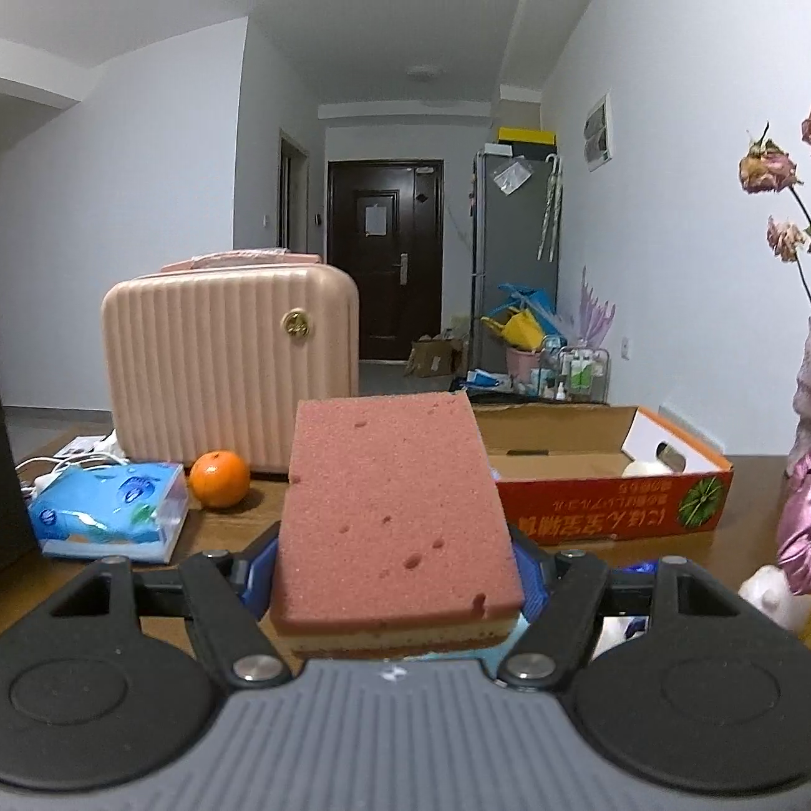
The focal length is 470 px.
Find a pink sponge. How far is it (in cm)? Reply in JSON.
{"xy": [393, 550], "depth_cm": 12.8}
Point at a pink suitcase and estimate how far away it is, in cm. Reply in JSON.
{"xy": [213, 353], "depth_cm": 47.5}
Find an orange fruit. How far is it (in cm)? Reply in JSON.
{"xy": [219, 477], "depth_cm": 44.2}
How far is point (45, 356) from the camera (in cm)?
277.5
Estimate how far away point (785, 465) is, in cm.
55.1
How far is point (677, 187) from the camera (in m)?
1.210
